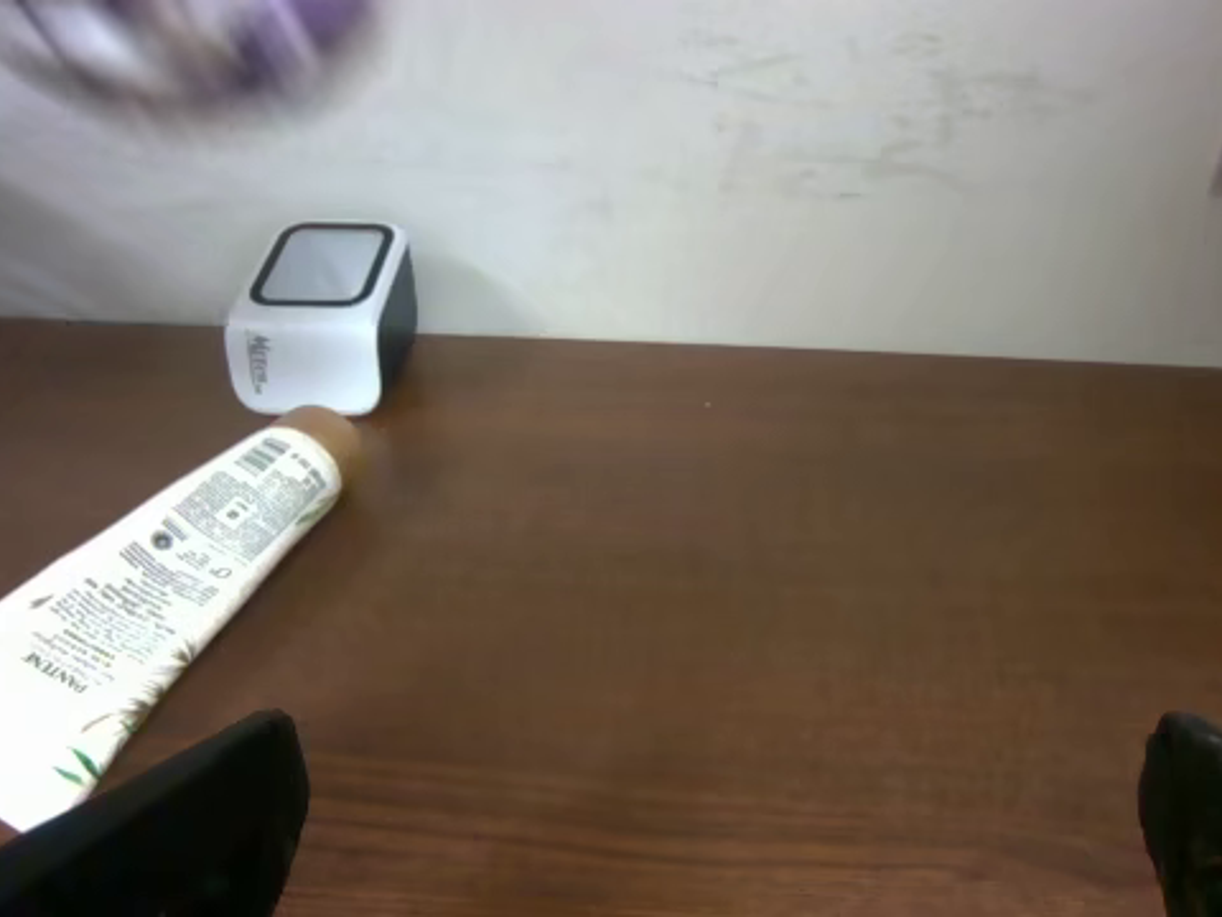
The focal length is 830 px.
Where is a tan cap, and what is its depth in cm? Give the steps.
Location: (319, 421)
Endpoints: (296, 409), (359, 465)
Size in the image = √((359 − 296)² + (465 − 409)²) = 84 px
True size ≈ 4.3 cm
Depth = focal length × true size ÷ size in the image = 830 × 4.3 ÷ 84 = 42.5 cm
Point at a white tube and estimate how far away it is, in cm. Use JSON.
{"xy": [31, 691], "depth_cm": 27.1}
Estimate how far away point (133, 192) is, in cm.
58.4
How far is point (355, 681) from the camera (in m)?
0.323
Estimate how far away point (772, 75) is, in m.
0.532
